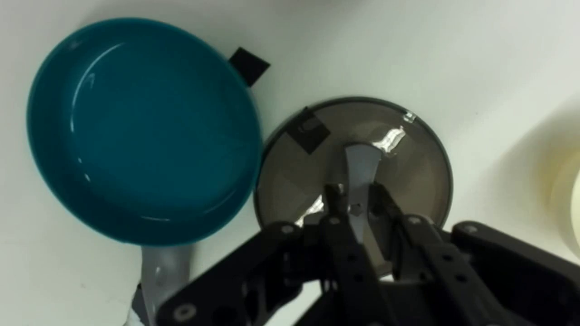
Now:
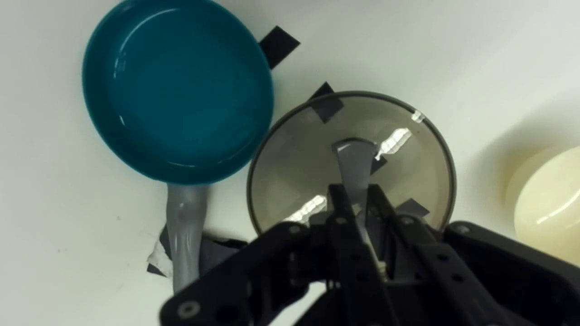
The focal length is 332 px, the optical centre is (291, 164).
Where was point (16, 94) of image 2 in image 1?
out of view
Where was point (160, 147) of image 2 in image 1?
[131, 202]
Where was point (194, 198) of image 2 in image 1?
[173, 261]
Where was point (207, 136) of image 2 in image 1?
[184, 185]
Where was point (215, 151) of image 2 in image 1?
[195, 202]
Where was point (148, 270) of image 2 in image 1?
out of view
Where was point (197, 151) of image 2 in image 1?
[174, 204]
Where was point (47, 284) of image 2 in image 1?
out of view
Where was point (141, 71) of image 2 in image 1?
[101, 116]
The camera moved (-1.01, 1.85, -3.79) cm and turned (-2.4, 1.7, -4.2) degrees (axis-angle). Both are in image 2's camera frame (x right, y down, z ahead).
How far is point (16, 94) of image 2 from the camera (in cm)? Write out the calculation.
Same point in image 1: out of view, so can't triangulate
Depth ≈ 22.6 cm
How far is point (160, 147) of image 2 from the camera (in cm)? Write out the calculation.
Same point in image 1: (131, 202)
Lens distortion: small
Corrected for the turn = (131, 202) rotated by (2.4, -1.7, 4.2) degrees = (117, 176)
Shift in x = 117 - 160 = -43 px
Pixels from centre = 117 - 291 = -174 px
Depth = (focal length * move right - pixels from centre * move ahead) / shift = (332 * (-1.01) - (-174) * (-3.79)) / (-43) = (-335.32 - 659.46) / (-43) = -994.78 / (-43) = 23.1 cm
